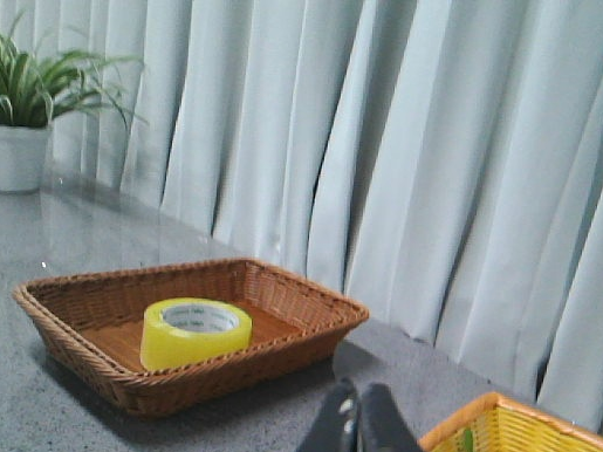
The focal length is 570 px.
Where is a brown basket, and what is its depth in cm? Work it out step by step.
Location: (87, 316)
Endpoints: (51, 352), (365, 319)
Span in pixels = sqrt((365 - 51)**2 + (352 - 319)**2) = 316 px
Real span ~ 33.3 cm
Distance = focal length * real span / span in pixels = 570 * 33.3 / 316 = 60.1 cm
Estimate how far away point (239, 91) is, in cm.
111.6
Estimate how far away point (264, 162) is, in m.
1.02
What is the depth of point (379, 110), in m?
0.85
